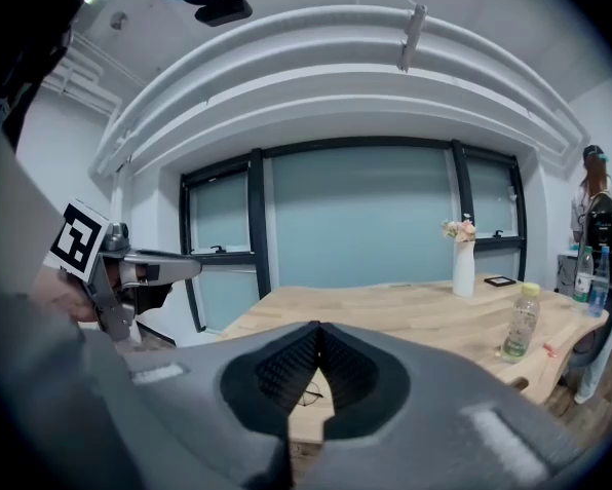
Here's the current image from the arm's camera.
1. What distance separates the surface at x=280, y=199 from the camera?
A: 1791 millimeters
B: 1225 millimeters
B
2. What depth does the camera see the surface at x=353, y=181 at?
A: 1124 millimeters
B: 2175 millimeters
A
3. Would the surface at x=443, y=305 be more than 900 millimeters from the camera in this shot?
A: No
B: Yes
A
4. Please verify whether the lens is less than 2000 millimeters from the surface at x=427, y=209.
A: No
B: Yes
B
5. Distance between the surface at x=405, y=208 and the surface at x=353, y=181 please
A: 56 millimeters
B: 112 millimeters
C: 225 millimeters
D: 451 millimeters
D
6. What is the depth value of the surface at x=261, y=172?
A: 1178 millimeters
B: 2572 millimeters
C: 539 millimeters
A
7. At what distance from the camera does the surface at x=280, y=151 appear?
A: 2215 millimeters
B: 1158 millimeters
B
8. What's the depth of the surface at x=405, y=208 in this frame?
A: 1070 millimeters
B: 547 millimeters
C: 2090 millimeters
A
